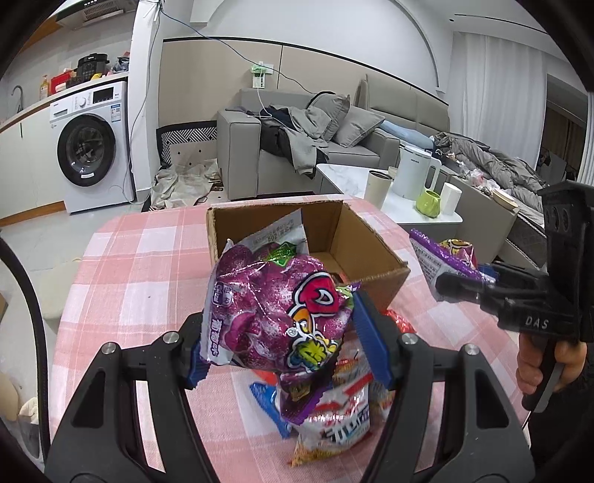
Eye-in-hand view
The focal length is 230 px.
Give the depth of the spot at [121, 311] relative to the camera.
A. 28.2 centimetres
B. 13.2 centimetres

A. 28.2 centimetres

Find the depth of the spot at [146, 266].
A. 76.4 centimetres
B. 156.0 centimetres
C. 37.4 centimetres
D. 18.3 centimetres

C. 37.4 centimetres

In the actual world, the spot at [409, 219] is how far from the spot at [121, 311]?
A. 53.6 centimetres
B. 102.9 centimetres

B. 102.9 centimetres

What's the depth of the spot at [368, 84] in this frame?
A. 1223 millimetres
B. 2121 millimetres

B. 2121 millimetres

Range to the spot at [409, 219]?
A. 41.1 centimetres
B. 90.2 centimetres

B. 90.2 centimetres

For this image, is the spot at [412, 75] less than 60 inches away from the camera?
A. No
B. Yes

A. No

